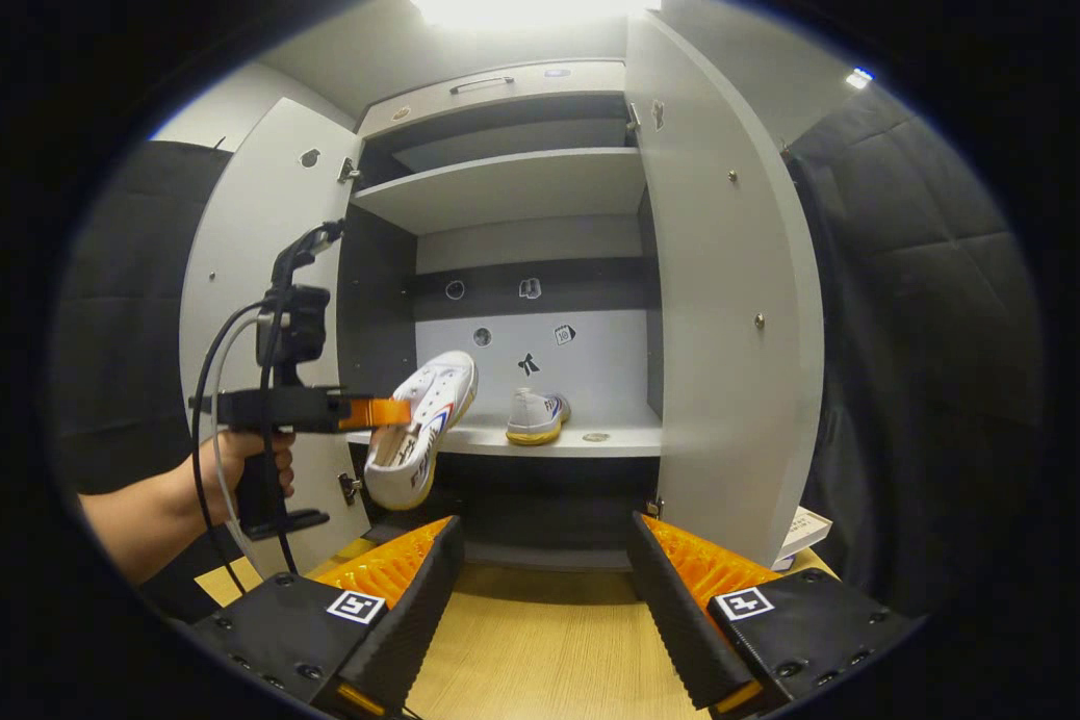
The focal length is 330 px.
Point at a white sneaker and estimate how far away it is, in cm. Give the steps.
Location: (540, 409)
Opposite edges: (511, 414), (562, 423)
Span in pixels = √((562 - 511)² + (423 - 414)²) = 52 px
Real span ≈ 6.5 cm
Depth = focal length × real span / span in pixels = 330 × 6.5 / 52 = 41.2 cm
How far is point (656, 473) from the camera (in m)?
0.399
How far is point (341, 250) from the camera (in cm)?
42.0
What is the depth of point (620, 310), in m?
0.607
